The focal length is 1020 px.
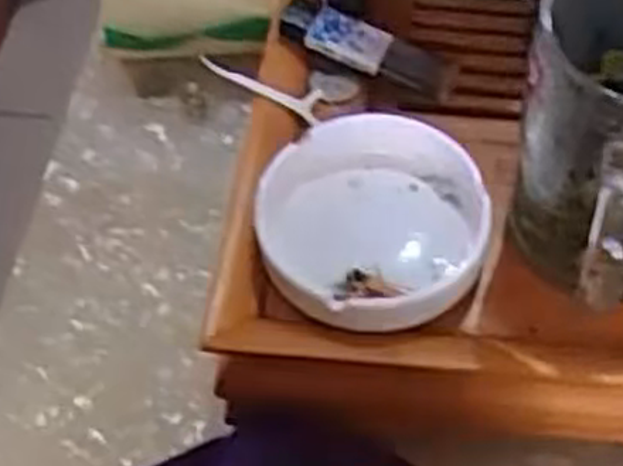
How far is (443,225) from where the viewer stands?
0.414m

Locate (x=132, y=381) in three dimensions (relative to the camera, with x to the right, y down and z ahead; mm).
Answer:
(-77, 65, 461)

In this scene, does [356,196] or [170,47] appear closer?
[356,196]

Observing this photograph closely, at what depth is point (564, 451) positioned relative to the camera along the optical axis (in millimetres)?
426

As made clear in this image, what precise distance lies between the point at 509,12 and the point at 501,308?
145mm

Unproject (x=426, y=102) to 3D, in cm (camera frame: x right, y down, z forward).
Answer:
(5.1, -5.8, 45.1)

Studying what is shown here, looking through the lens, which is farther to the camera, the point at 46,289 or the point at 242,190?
the point at 46,289

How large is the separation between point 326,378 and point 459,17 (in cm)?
18.2

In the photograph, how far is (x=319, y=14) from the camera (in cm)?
45.3

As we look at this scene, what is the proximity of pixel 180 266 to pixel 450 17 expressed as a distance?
171mm

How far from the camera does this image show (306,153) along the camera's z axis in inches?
16.19

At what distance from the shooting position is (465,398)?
387 millimetres

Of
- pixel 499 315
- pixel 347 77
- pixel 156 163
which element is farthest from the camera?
pixel 156 163

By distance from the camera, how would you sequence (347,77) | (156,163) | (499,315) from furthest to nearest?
(156,163), (347,77), (499,315)

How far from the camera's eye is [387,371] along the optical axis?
1.237ft

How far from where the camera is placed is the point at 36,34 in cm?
115.3

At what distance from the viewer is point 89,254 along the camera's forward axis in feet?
1.644

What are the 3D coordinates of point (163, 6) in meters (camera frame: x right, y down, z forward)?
(-0.074, -0.115, 0.539)

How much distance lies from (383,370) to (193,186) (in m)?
0.176

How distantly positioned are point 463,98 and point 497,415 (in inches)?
5.68

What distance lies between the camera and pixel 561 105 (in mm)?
329

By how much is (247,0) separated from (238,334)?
0.214 metres
